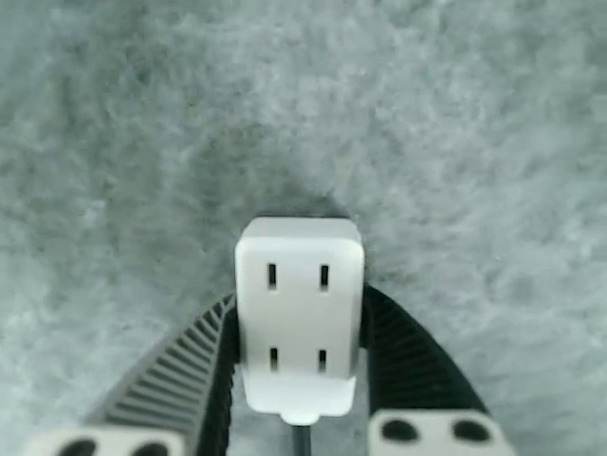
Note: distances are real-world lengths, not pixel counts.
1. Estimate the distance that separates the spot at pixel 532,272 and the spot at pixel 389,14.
0.077 m
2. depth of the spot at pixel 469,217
0.113 m
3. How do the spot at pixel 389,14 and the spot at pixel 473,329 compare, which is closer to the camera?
the spot at pixel 389,14
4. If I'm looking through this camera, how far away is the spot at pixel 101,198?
0.115 m
